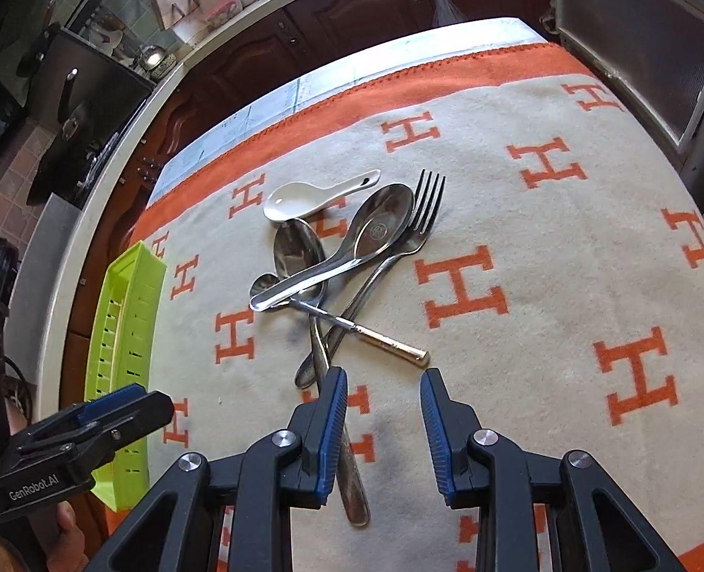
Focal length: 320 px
Identify whichever of the point at (450,163) and the point at (152,86) lies farther from the camera.
Answer:
the point at (152,86)
Identify whichever of the point at (568,261) and the point at (453,87) lies farther from the camera.
Answer:
the point at (453,87)
Identify whichever of the point at (546,97) and the point at (585,140) lies farther from the camera.
Answer:
the point at (546,97)
For this image, determine the depth of the point at (456,196). Use centimeters.
Answer:
19.7 centimetres
What is the distance between the point at (546,97) and the point at (450,163), measured point to point? Use centimeters.
Answer:
11.7 centimetres
how far is it the point at (152,86) to the point at (568,261)
Use centimeters.
Answer:
110.3 centimetres
